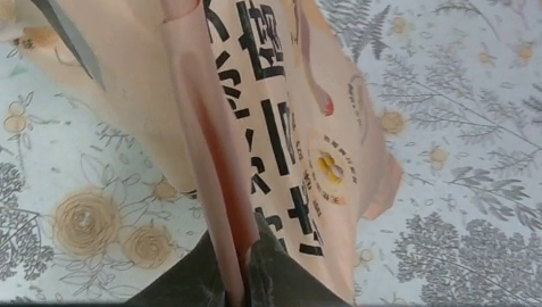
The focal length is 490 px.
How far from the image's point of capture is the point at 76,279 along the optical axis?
0.958 feet

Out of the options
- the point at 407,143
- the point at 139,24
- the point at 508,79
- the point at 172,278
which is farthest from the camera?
the point at 508,79

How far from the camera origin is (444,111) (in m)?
0.391

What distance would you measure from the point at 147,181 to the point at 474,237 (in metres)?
0.244

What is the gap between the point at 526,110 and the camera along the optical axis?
413mm

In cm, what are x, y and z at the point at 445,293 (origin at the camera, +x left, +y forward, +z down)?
(-12.5, 35.8, 10.1)

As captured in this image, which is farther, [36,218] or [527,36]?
[527,36]

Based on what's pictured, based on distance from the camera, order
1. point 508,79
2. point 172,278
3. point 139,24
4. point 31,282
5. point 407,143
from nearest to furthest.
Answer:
point 172,278, point 139,24, point 31,282, point 407,143, point 508,79

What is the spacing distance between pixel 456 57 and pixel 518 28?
0.236ft

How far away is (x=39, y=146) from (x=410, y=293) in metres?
0.270

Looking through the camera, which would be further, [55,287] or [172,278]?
[55,287]

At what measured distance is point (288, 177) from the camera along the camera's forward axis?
0.159 m

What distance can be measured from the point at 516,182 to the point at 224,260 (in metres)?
0.358

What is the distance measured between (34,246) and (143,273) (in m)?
0.068

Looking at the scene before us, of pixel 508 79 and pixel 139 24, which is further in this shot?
pixel 508 79

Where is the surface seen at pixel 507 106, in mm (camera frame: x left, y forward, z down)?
(-191, 408, -38)

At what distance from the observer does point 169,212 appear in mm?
316

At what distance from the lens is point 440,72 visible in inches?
15.65

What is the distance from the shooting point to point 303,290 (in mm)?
87

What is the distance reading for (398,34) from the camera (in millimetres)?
394

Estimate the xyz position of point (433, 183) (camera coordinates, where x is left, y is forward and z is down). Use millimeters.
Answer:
(-121, 374, 23)

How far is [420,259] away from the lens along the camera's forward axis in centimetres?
35.8

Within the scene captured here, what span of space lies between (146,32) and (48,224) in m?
0.222
